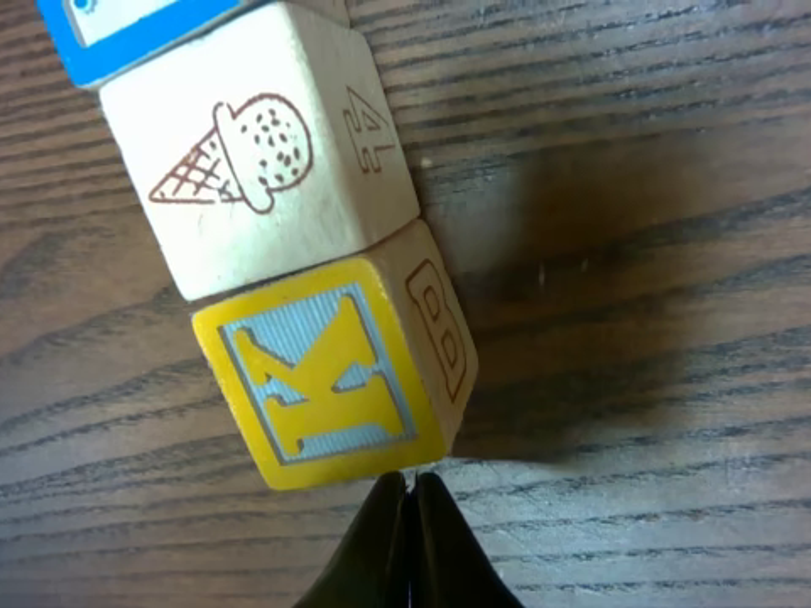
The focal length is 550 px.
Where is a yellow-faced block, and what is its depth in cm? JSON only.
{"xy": [338, 348], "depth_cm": 7.6}
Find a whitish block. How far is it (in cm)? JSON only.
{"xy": [252, 120], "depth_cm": 6.9}
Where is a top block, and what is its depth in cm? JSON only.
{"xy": [110, 32], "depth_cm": 6.9}
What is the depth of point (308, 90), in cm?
6.7
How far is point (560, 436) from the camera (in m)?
0.103
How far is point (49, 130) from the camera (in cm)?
11.1
